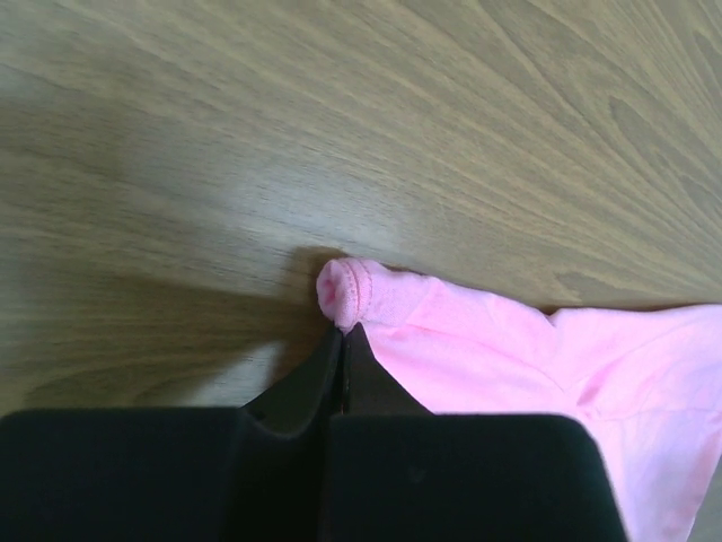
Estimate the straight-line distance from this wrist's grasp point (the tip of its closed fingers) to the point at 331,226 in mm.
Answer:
34

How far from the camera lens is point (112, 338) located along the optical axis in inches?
4.77

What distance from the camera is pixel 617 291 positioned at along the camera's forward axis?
28.2 cm

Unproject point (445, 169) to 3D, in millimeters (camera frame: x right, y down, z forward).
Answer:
(32, -42, 174)

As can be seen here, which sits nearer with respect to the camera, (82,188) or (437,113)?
(82,188)

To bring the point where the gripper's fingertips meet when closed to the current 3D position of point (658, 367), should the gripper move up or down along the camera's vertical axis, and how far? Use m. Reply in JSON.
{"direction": "down", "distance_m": 0.058}

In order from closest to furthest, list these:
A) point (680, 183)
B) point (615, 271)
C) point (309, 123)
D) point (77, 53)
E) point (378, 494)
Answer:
point (378, 494) → point (77, 53) → point (309, 123) → point (615, 271) → point (680, 183)

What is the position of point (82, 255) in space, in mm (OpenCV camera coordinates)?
(-72, -6, 112)

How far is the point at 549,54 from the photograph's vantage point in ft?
0.630

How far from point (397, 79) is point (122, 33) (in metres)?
0.084

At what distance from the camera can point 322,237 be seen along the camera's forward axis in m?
0.150

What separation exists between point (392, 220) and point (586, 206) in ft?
0.431

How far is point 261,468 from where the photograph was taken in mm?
43

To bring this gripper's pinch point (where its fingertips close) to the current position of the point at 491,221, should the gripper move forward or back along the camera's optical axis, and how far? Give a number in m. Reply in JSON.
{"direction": "forward", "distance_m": 0.047}

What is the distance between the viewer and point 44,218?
0.347 ft

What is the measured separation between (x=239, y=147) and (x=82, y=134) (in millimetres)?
39

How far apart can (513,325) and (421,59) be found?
5.26 inches

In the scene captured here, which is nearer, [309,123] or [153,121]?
[153,121]

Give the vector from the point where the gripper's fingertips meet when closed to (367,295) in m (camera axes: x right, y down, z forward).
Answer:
(0.007, -0.010, 0.007)

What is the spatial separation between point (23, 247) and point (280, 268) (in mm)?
68

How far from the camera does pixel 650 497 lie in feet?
1.380

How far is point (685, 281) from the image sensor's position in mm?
343

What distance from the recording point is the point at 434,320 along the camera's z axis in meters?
0.189

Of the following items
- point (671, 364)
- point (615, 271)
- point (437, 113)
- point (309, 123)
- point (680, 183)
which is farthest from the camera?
point (671, 364)

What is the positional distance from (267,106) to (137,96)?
1.38 inches

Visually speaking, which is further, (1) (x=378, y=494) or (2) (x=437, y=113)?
(2) (x=437, y=113)

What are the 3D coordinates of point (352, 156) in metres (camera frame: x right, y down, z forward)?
(-0.004, -0.041, 0.150)
